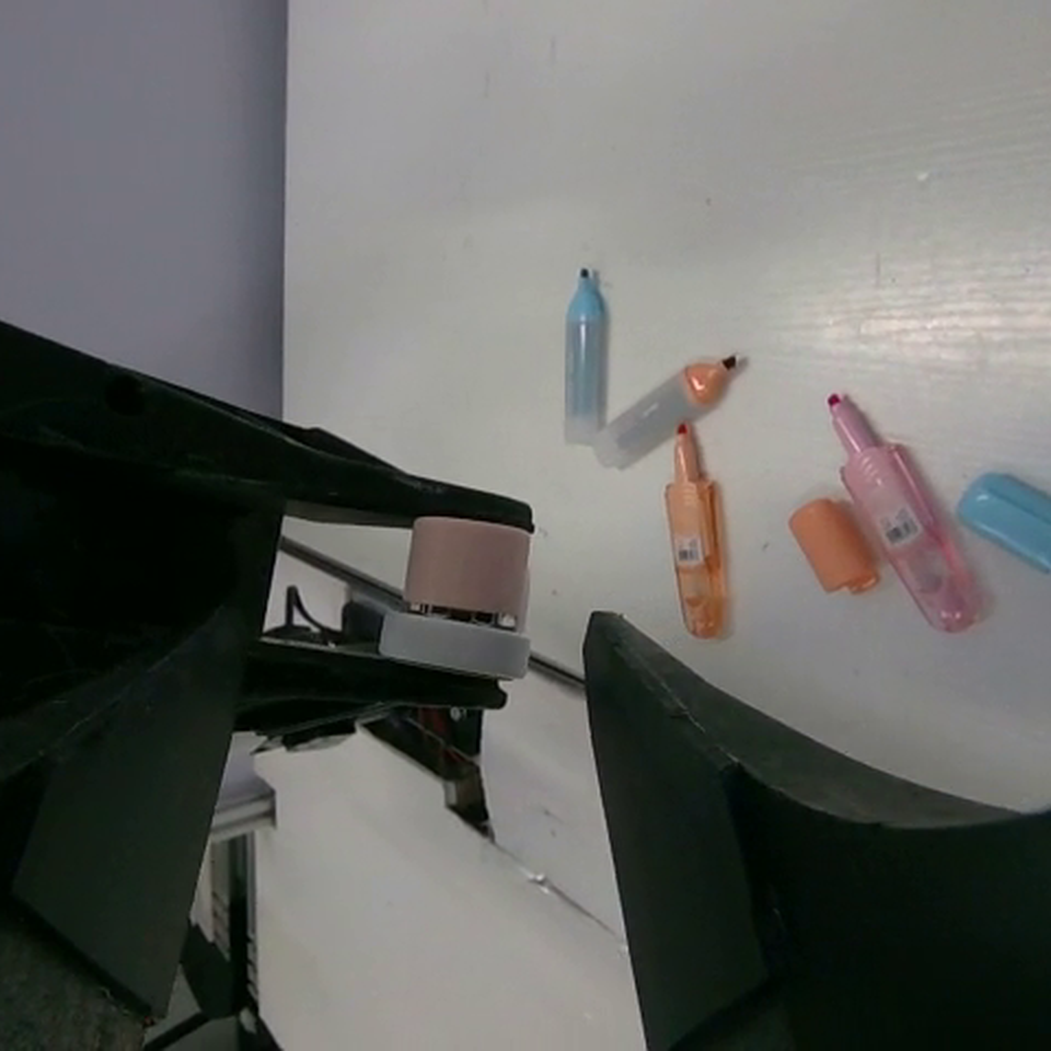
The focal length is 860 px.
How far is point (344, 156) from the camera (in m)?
0.730
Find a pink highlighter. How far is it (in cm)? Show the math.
Pixel: (885, 487)
Edges: (834, 395), (963, 627)
Apparent size = √((963 − 834)² + (627 − 395)²) = 265 px
Real size ≈ 11.3 cm
Depth = focal length × real size ÷ apparent size = 860 × 11.3 ÷ 265 = 36.7 cm
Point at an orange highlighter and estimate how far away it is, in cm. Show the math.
Pixel: (699, 568)
Edges: (684, 423), (705, 637)
Apparent size = √((705 − 684)² + (637 − 423)²) = 215 px
Real size ≈ 11.4 cm
Depth = focal length × real size ÷ apparent size = 860 × 11.4 ÷ 215 = 45.6 cm
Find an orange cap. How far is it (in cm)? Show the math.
Pixel: (835, 548)
Edges: (811, 504), (860, 592)
Apparent size = √((860 − 811)² + (592 − 504)²) = 101 px
Real size ≈ 4.5 cm
Depth = focal length × real size ÷ apparent size = 860 × 4.5 ÷ 101 = 38.3 cm
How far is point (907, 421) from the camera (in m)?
0.368
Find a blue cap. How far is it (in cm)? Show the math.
Pixel: (1034, 526)
Edges: (1007, 548), (1039, 490)
Apparent size = √((1039 − 1007)² + (548 − 490)²) = 66 px
Real size ≈ 2.5 cm
Depth = focal length × real size ÷ apparent size = 860 × 2.5 ÷ 66 = 32.6 cm
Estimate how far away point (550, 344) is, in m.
0.545
